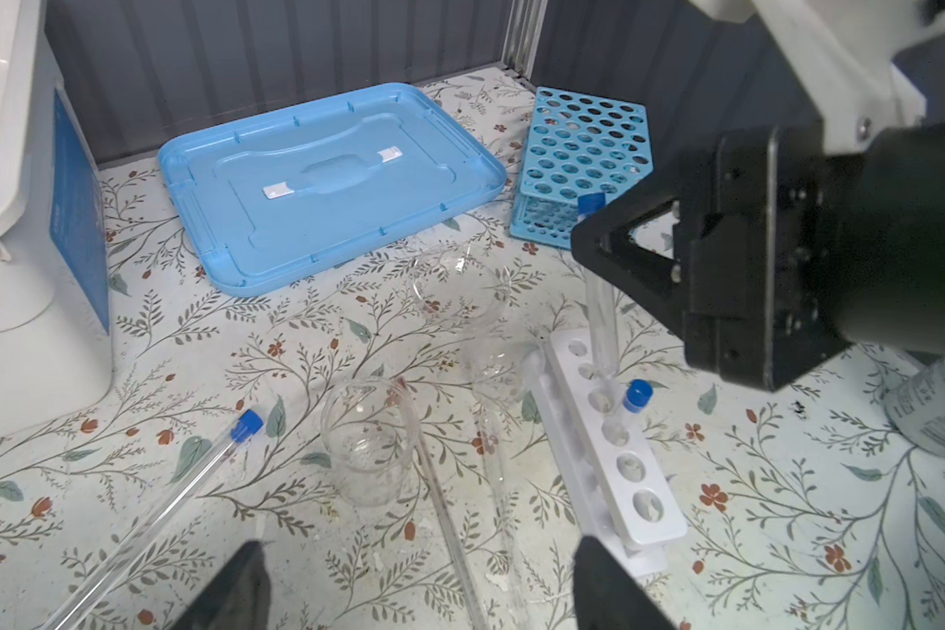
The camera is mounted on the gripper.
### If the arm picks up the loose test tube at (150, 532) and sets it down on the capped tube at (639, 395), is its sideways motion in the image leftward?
no

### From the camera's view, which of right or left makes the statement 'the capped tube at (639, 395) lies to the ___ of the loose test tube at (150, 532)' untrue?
left

